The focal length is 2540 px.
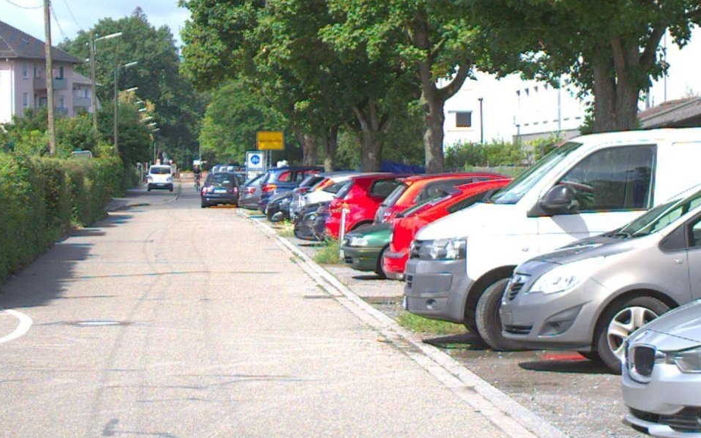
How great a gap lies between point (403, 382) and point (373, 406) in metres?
1.94

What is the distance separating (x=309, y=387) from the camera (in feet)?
60.3

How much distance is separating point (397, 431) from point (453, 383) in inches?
142

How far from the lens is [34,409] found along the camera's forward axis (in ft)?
54.2

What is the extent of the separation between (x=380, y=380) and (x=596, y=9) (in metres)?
6.41

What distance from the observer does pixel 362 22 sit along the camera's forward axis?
40.4 metres

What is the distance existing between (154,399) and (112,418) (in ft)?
4.25

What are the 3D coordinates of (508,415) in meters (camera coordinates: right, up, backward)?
(1.01, -1.25, -16.30)

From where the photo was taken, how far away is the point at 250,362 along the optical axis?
20817 mm

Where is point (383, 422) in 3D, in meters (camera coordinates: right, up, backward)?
(0.21, -1.26, -15.95)

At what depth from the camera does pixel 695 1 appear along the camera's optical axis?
2392cm

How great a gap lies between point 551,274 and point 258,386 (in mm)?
2687

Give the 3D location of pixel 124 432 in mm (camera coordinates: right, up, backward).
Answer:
(-1346, -1263, -15086)

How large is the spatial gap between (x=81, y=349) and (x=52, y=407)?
5.56 m

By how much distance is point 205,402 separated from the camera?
17.1 m

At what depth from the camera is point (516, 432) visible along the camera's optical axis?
1527cm

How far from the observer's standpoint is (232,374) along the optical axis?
64.1ft

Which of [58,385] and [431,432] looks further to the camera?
[58,385]

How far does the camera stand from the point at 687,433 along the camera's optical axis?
41.5 feet
